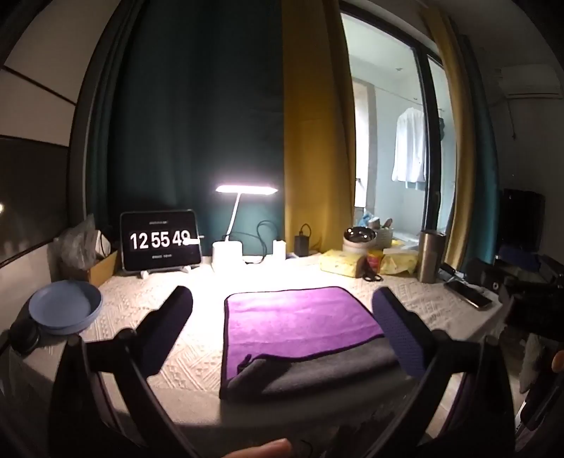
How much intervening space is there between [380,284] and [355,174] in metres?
0.410

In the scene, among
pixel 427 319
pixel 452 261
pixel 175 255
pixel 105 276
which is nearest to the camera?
pixel 427 319

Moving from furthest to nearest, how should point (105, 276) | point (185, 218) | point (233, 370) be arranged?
point (185, 218) > point (105, 276) > point (233, 370)

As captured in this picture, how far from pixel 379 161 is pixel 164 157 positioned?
8.186ft

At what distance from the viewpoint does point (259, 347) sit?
0.313 m

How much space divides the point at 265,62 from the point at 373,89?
2.360 m

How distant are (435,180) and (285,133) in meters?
1.006

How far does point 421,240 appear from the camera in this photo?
54.3 centimetres

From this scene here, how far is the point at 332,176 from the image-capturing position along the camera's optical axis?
718 millimetres

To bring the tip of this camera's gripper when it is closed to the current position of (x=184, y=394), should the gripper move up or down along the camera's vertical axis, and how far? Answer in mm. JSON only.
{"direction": "down", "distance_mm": 183}

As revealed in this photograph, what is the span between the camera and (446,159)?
1735 mm

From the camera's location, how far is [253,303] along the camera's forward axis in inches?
17.75

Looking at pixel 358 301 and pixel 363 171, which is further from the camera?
pixel 363 171

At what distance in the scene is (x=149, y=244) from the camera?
550mm

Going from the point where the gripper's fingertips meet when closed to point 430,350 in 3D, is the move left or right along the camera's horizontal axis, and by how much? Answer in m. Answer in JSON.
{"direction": "right", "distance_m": 0.056}

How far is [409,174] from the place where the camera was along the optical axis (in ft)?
6.010

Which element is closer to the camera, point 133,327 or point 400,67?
point 133,327

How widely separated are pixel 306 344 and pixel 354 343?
83 mm

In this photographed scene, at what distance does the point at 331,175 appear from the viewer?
0.715 metres

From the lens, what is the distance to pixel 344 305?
452mm

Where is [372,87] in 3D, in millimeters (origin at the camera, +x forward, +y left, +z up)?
(2169, -1188, 1808)

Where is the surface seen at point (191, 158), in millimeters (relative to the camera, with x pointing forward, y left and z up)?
(632, 287, 226)

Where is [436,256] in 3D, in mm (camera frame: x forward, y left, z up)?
(502, -454, -84)

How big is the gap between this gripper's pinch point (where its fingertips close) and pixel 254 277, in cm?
48.8

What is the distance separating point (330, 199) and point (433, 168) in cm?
86.4

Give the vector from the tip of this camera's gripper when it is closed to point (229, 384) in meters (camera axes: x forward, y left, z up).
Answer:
(0.073, 0.061, -0.153)

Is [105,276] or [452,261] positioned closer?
[105,276]
